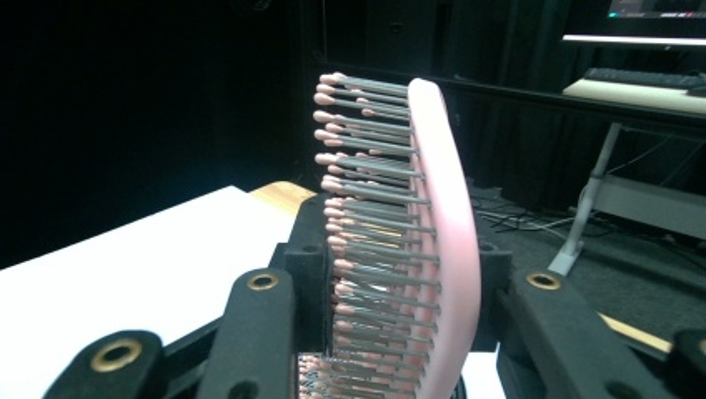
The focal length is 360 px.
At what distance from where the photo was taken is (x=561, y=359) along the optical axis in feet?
0.17

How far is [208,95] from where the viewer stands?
1188mm

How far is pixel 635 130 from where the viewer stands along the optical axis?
136.5 centimetres

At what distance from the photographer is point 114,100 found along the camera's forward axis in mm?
979

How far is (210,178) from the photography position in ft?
4.23

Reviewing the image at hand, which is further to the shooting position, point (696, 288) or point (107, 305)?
point (696, 288)

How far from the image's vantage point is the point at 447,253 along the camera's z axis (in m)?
0.07

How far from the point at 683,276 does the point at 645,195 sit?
473 millimetres

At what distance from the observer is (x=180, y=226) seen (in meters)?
0.47

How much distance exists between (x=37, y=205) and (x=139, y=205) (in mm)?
247

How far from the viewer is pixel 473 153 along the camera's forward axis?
6.545 ft

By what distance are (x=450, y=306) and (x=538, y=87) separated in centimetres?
190.0

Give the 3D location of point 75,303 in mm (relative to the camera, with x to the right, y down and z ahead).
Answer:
(-265, 100, 345)

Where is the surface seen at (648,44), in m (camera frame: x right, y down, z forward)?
(0.932, -0.490, 1.131)

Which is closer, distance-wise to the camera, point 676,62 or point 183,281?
point 183,281

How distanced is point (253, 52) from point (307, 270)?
1338 millimetres

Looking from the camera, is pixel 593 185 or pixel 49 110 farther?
pixel 593 185

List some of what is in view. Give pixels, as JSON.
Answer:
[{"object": "pink brush", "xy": [432, 231]}]
